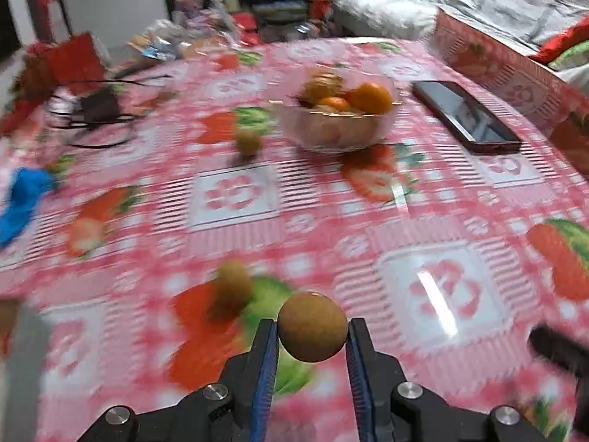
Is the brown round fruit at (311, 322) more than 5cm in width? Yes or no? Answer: no
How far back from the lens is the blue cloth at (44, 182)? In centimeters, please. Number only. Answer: 28.6
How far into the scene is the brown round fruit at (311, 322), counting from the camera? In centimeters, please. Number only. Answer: 10.8
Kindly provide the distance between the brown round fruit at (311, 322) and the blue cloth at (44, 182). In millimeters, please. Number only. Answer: 375
